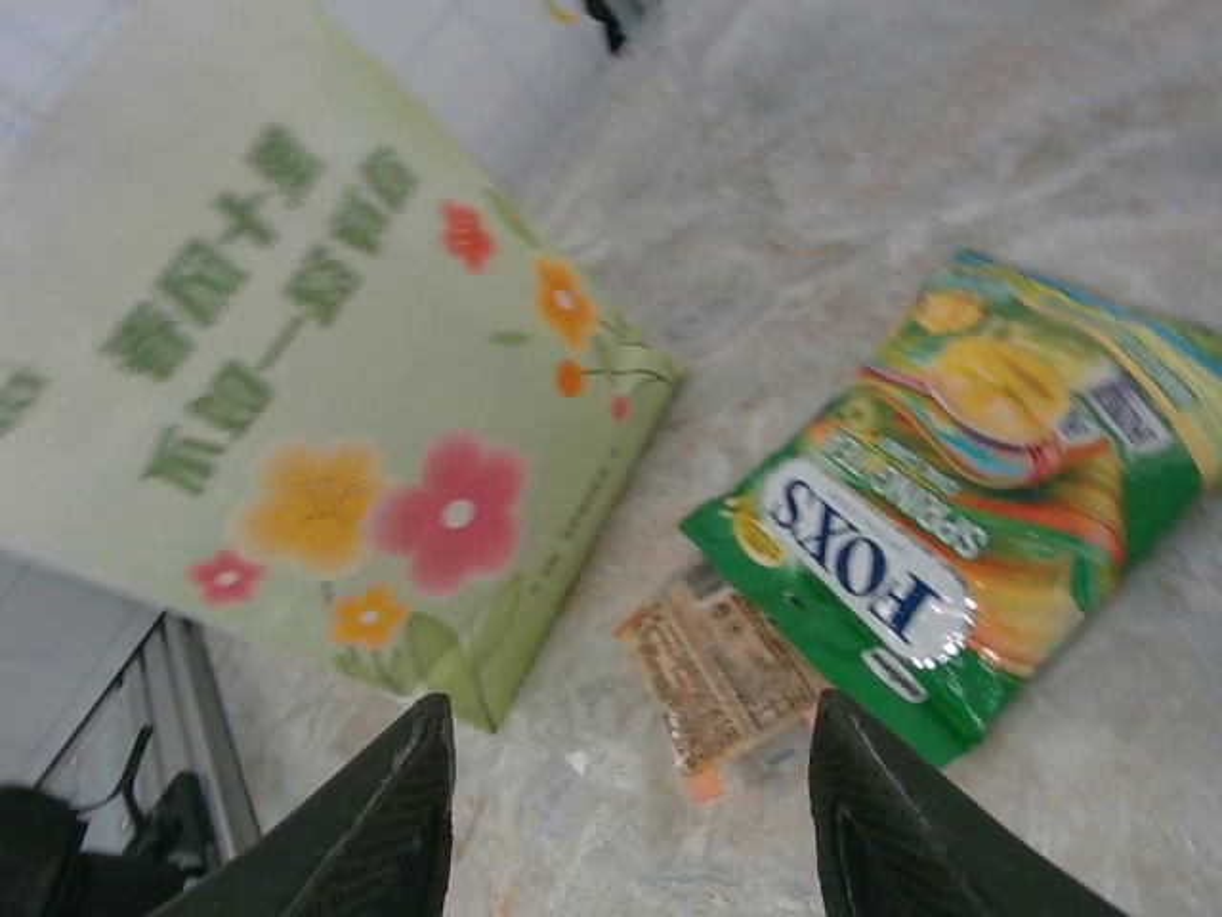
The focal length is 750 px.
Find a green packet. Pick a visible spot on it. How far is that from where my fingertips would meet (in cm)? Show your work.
Where the fingertips would meet: at (634, 732), depth ≈ 9.5 cm
Green packet: at (1028, 430), depth ≈ 23.4 cm
Forward = object depth - fingertip depth = 23.4 - 9.5 = 13.9 cm
Right of the fingertips ≈ 12.7 cm
Down from the fingertips ≈ -4.4 cm
Total distance = √(forward² + right² + down²) = √(13.9² + 12.7² + (-4.4)²) = 19.3 cm
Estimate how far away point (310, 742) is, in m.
0.437
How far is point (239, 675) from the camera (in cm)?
52.9
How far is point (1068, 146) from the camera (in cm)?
31.8
